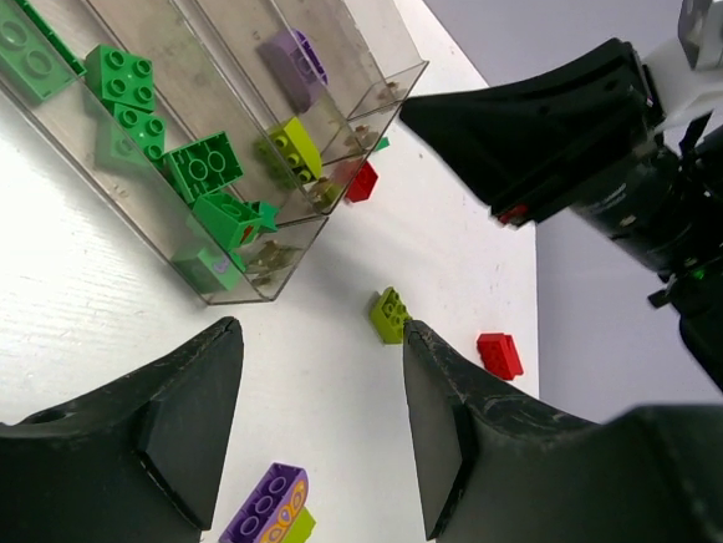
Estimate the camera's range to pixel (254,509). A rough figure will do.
around 33 cm
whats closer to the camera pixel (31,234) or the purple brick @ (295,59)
pixel (31,234)
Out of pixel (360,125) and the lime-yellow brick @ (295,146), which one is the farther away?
pixel (360,125)
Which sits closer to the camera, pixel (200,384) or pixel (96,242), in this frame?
pixel (200,384)
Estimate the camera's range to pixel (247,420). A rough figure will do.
around 34 cm
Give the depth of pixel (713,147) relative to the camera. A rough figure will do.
around 29 cm
